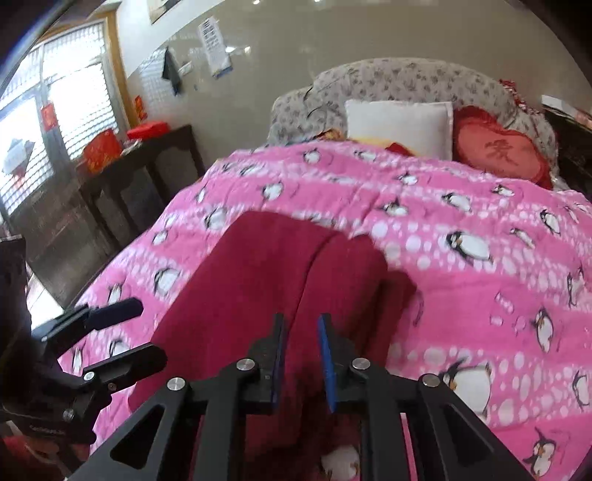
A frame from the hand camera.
Question: What depth would a depth sensor at the camera report for the point at x=184, y=158?
Answer: 168.6 cm

Question: Could you estimate how far the point at x=299, y=335 is from the camera?
Answer: 14.8 cm

Question: Please report the distance between the lens and the point at x=230, y=84.
Answer: 112.3 cm

Question: Determine whether the point at x=329, y=113 is located at a distance greater than 180 cm from the camera. Write 1 for yes and 0 for no.
Answer: 0

Question: Which is the more distant of the point at x=476, y=285 and the point at x=238, y=171?
Answer: The point at x=238, y=171

Question: Report the point-to-point distance between the point at x=238, y=171 and the point at x=329, y=113.
Answer: 60.4 cm

Question: what depth is the point at x=450, y=187 at
Answer: 30.3 cm

Question: Distance, the point at x=230, y=84 to the point at x=299, y=335?
Answer: 162.1 cm

